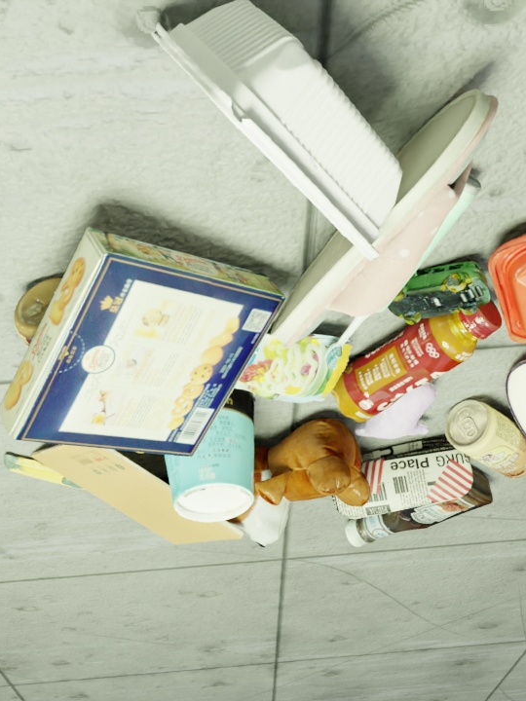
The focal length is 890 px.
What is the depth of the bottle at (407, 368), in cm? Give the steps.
Edge pixels: (337, 404), (497, 307)
Actual span ≈ 17.6 cm
Apparent span = sqrt((497 - 337)^2 + (404 - 307)^2) = 187 px
Depth = focal length * actual span / apparent span = 890 * 17.6 / 187 = 83.8 cm
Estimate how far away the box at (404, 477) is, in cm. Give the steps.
Edge pixels: (335, 499), (473, 473)
Actual span ≈ 16.1 cm
Apparent span = sqrt((473 - 335)^2 + (499 - 473)^2) = 140 px
Depth = focal length * actual span / apparent span = 890 * 16.1 / 140 = 102.4 cm
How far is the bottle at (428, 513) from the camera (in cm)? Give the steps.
Edge pixels: (348, 541), (488, 483)
Actual span ≈ 19.4 cm
Apparent span = sqrt((488 - 348)^2 + (541 - 483)^2) = 152 px
Depth = focal length * actual span / apparent span = 890 * 19.4 / 152 = 113.6 cm
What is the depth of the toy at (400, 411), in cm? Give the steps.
Edge pixels: (357, 436), (434, 384)
Actual span ≈ 9.7 cm
Apparent span = sqrt((434 - 357)^2 + (436 - 384)^2) = 93 px
Depth = focal length * actual span / apparent span = 890 * 9.7 / 93 = 92.8 cm
